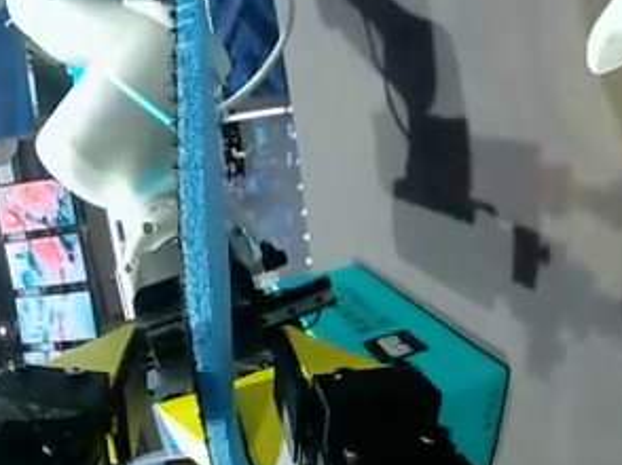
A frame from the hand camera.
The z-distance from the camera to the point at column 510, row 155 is 13 in.
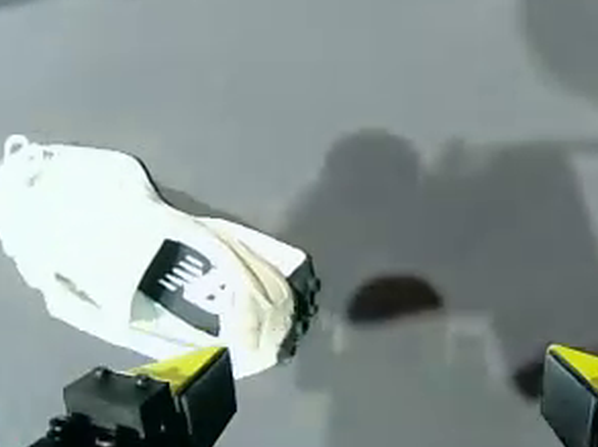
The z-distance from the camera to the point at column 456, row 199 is 11 in.
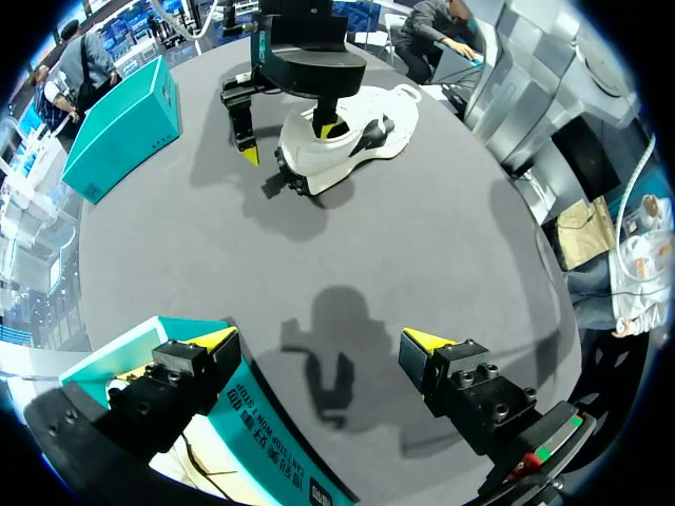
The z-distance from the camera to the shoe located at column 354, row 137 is 10 in.
